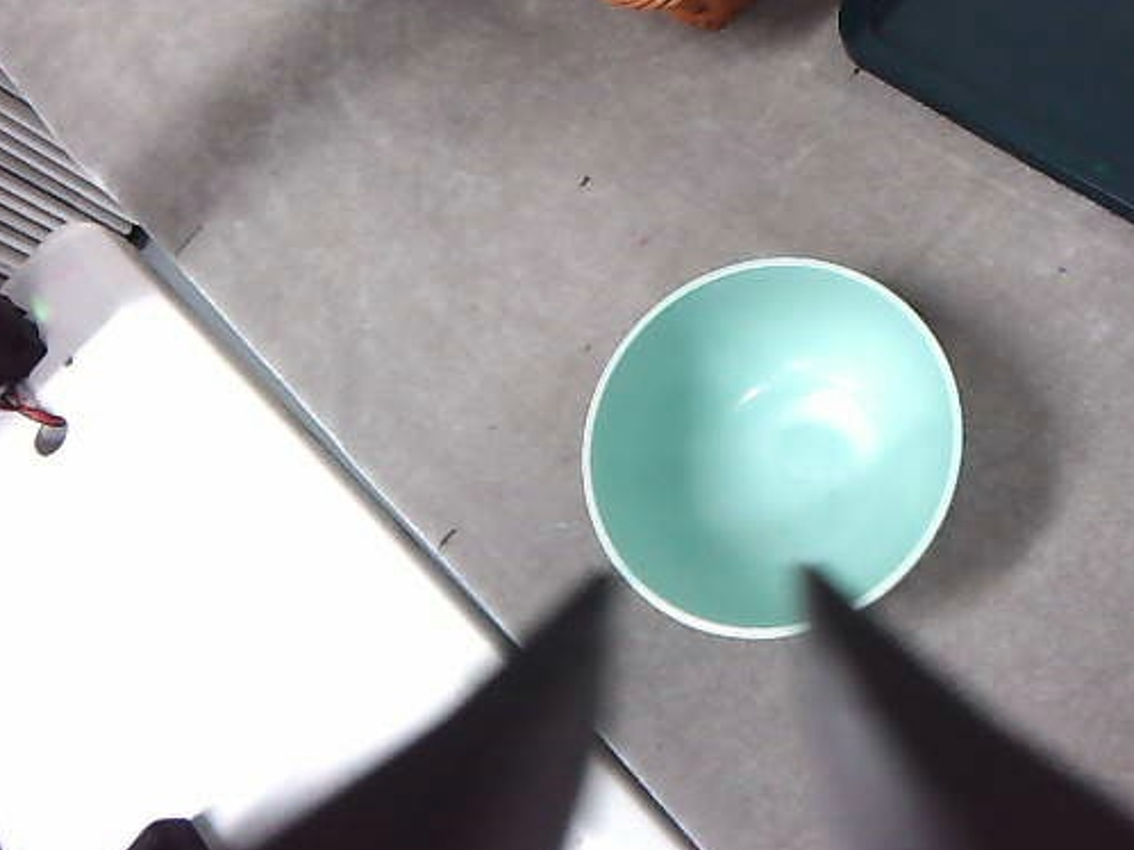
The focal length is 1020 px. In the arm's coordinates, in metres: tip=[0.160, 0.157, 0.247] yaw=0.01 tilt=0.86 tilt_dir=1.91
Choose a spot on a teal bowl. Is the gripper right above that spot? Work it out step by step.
Teal bowl: pixel (771, 430)
Spot straight below the gripper: (961, 740)
Error right in the image ≈ -0.054 m
Error up in the image ≈ 0.104 m
Image right, in the arm's axes = (cos(yaw), sin(yaw)) = (cos(0.01), sin(0.01)) = (1.000, 0.010)
Image up, in the arm's axes = (-sin(yaw), cos(yaw)) = (-0.010, 1.000)
Move = error right * image right + error up * image up = -0.054 * (1.000, 0.010) + 0.104 * (-0.010, 1.000) = (-0.055, 0.103) m
New position = tip + move = (0.160, 0.157) + (-0.055, 0.103) = (0.105, 0.260) m
Distance to move = sqrt((-0.055)^2 + 0.103^2) = 0.117 m
Lined up (within 0.02 m)? 0.117 >= 0.02, so no
